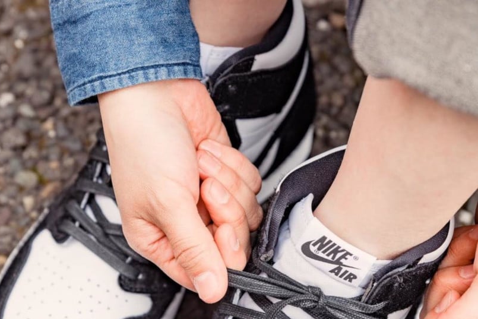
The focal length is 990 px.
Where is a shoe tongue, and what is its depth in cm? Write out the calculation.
Position in the image: (321, 255)
Edge pixels: (281, 228), (365, 285)
Apparent span = sqrt((365 - 281)**2 + (285 - 228)**2) = 102 px
True span ~ 5.3 cm
Depth = focal length * true span / apparent span = 990 * 5.3 / 102 = 51.4 cm
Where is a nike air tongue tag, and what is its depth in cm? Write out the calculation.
Position in the image: (329, 249)
Edge pixels: (290, 216), (365, 280)
Apparent span = sqrt((365 - 290)**2 + (280 - 216)**2) = 99 px
True span ~ 5.1 cm
Depth = focal length * true span / apparent span = 990 * 5.1 / 99 = 51.0 cm
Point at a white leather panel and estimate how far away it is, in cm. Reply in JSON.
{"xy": [64, 302], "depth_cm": 60.1}
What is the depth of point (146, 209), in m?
0.517
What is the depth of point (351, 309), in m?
0.519
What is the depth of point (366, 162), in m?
0.476
